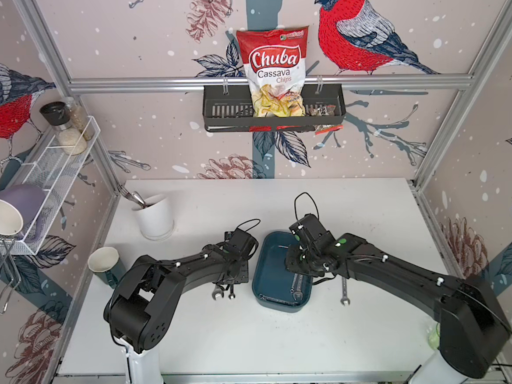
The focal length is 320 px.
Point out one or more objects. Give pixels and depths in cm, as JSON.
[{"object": "black lidded spice jar", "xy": [56, 112], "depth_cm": 79.8}, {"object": "red Chuba cassava chips bag", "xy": [274, 59], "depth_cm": 81.6}, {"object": "white lidded spice jar", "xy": [72, 141], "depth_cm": 84.3}]
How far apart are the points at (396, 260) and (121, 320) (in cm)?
47.1
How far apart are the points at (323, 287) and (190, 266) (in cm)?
51.0
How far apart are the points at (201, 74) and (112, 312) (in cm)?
74.1
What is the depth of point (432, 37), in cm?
88.6
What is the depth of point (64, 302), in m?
0.95
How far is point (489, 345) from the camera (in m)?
0.46
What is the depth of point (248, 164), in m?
1.24
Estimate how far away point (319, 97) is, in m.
0.95
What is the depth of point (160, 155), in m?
1.18
